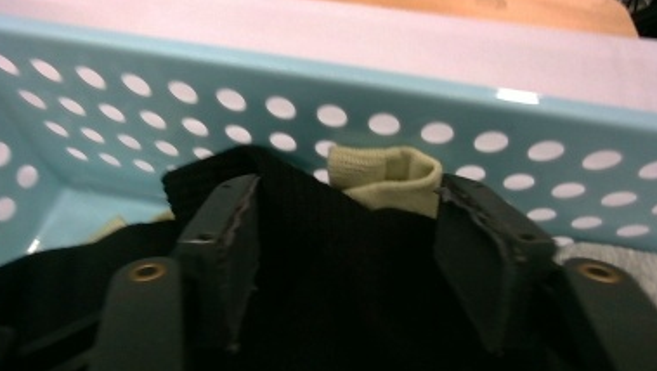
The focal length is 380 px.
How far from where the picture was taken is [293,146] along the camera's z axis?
10.7 cm

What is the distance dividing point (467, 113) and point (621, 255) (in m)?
0.082

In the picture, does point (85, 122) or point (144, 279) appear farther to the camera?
point (85, 122)

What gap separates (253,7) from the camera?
0.244 metres

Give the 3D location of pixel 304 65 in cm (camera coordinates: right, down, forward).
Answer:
(-0.6, -3.2, 9.9)

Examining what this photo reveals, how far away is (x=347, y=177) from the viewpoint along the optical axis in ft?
0.336

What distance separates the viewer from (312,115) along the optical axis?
0.109 metres

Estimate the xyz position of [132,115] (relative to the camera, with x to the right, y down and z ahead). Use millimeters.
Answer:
(-66, -24, 123)

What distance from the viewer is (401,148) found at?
0.101 m

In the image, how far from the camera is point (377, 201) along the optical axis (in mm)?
101

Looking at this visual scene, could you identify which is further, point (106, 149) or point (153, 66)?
point (106, 149)

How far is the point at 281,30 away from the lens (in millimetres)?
234

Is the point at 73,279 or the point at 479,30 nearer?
the point at 73,279

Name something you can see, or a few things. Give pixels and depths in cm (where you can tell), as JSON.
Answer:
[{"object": "basket wall", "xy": [210, 82], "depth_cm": 10.5}, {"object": "black cloth", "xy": [340, 231]}, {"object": "cream knitted cuff", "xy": [383, 179], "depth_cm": 10.2}]

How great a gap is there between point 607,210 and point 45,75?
0.601 feet

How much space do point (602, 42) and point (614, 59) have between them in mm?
16

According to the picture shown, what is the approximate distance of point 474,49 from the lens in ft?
0.760
